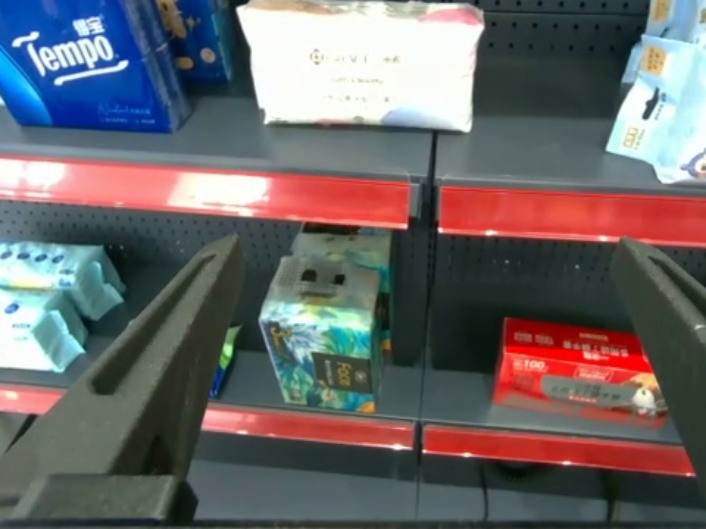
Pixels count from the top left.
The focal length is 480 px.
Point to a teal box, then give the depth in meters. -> [322, 331], 0.566 m
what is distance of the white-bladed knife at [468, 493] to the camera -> I don't see any white-bladed knife in this image.
